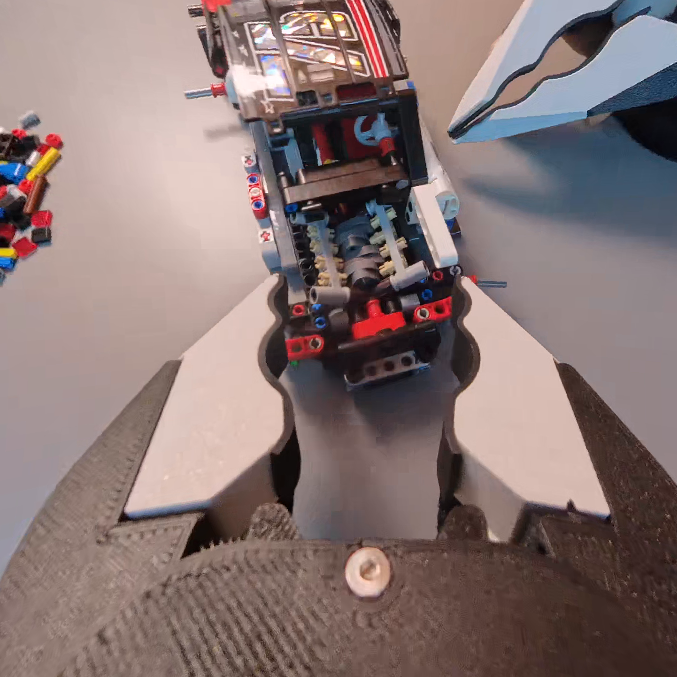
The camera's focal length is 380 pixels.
> Is the surface at (74,574) more remote from the camera than the grey table seen at (651,350)? Return a boolean.
False
> Depth-wise, which is further back, the lego car seen at (334,165) or the surface at (132,461)?
The lego car seen at (334,165).
> How far is the lego car seen at (334,165) located from the grey table seen at (651,350)?
7.0 in.
> Tell me how far into the scene the surface at (419,535) sits, measured from the camera.
6.3 in.
> Where along the depth axis is the surface at (239,283), counting from the camera?
7.9 in.
> The surface at (353,134) — depth?
6.4 in.
